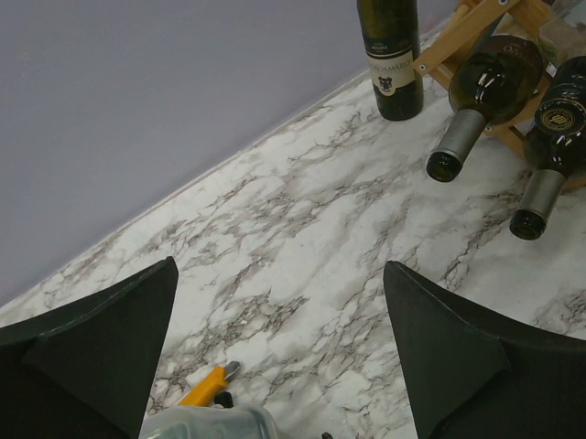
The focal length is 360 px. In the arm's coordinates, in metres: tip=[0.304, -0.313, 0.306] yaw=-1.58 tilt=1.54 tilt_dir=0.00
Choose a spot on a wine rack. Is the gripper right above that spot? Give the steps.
Wine rack: at (440, 61)
Where the gripper would land: (375, 406)
Gap right in the picture: about 0.131 m
Gap up in the picture: about 0.281 m
Picture right, in the arm's axes = (cos(yaw), sin(yaw)) = (cos(-1.58), sin(-1.58)) = (-0.009, -1.000)
Picture up, in the arm's axes = (-sin(yaw), cos(yaw)) = (1.000, -0.009)
Move = gap right * picture right + gap up * picture up = 0.131 * (-0.009, -1.000) + 0.281 * (1.000, -0.009) = (0.280, -0.134) m
New position = tip + move = (0.304, -0.313) + (0.280, -0.134) = (0.584, -0.447) m
Distance to move = sqrt(0.280^2 + (-0.134)^2) = 0.310 m
Lined up (within 0.02 m)? 0.310 >= 0.02, so no
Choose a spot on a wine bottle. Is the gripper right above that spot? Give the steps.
Wine bottle: at (493, 84)
Where the gripper would land: (375, 406)
Gap right in the picture: about 0.163 m
Gap up in the picture: about 0.222 m
Picture right, in the arm's axes = (cos(yaw), sin(yaw)) = (cos(-1.58), sin(-1.58)) = (-0.009, -1.000)
Picture up, in the arm's axes = (-sin(yaw), cos(yaw)) = (1.000, -0.009)
Move = gap right * picture right + gap up * picture up = 0.163 * (-0.009, -1.000) + 0.222 * (1.000, -0.009) = (0.221, -0.165) m
New position = tip + move = (0.304, -0.313) + (0.221, -0.165) = (0.525, -0.478) m
Distance to move = sqrt(0.221^2 + (-0.165)^2) = 0.276 m
Lined up (within 0.02 m)? 0.276 >= 0.02, so no
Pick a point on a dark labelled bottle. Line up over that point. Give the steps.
Dark labelled bottle: at (556, 155)
Where the gripper would land: (375, 406)
Gap right in the picture: about 0.218 m
Gap up in the picture: about 0.191 m
Picture right, in the arm's axes = (cos(yaw), sin(yaw)) = (cos(-1.58), sin(-1.58)) = (-0.009, -1.000)
Picture up, in the arm's axes = (-sin(yaw), cos(yaw)) = (1.000, -0.009)
Move = gap right * picture right + gap up * picture up = 0.218 * (-0.009, -1.000) + 0.191 * (1.000, -0.009) = (0.189, -0.220) m
New position = tip + move = (0.304, -0.313) + (0.189, -0.220) = (0.493, -0.533) m
Distance to move = sqrt(0.189^2 + (-0.220)^2) = 0.290 m
Lined up to begin with (within 0.02 m)? 0.290 >= 0.02, so no
